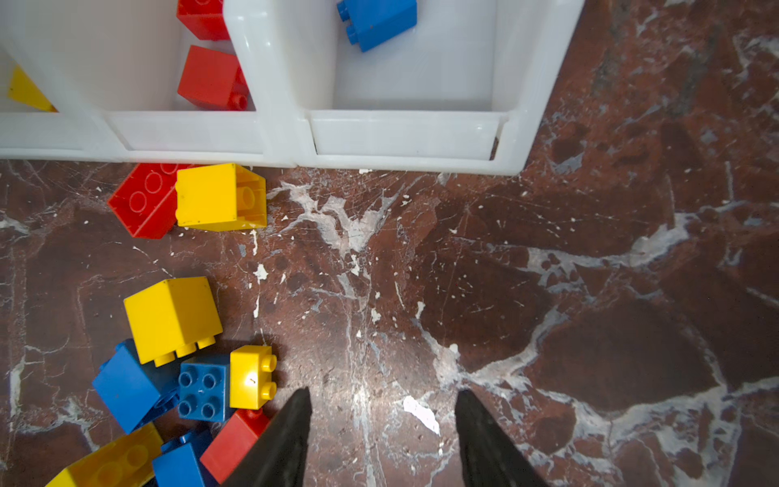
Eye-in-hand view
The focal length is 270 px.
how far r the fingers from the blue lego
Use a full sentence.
The gap from the gripper tips to the blue lego is around 18.6 cm.

